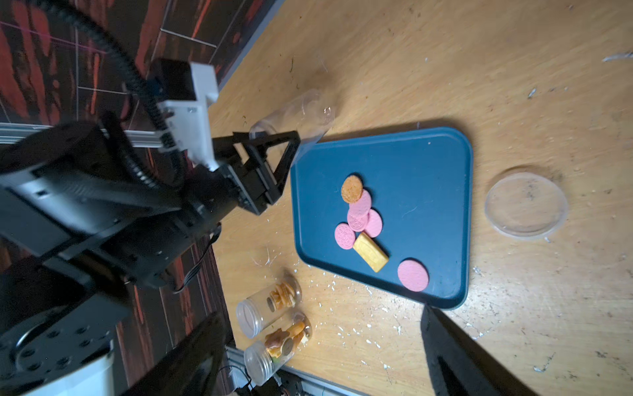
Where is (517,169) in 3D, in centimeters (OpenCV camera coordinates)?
(20.7, -2.6, 23.3)

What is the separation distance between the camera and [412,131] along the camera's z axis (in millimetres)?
291

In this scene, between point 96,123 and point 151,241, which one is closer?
point 96,123

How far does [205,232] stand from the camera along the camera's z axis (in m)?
0.206

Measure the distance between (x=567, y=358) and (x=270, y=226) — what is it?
48.9cm

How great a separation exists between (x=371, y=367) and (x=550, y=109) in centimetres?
42.3

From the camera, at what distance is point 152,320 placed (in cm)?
68.0

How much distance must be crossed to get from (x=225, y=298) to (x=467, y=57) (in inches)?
33.01

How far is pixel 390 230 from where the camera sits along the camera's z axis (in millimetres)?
330

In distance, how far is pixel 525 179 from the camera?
0.230 m

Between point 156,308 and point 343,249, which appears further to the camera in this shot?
point 156,308

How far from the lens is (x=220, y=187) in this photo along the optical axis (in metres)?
0.205

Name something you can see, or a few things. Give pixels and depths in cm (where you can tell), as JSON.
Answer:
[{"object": "blue tray", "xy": [428, 164], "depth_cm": 28.6}, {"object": "clear lid", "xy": [526, 206]}]

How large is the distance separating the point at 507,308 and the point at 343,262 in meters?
0.225

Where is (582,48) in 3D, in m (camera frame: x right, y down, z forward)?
(0.233, -0.123, 0.196)

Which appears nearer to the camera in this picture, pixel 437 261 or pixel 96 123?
pixel 96 123

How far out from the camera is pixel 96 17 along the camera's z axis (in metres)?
0.375

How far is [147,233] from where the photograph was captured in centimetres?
17.8
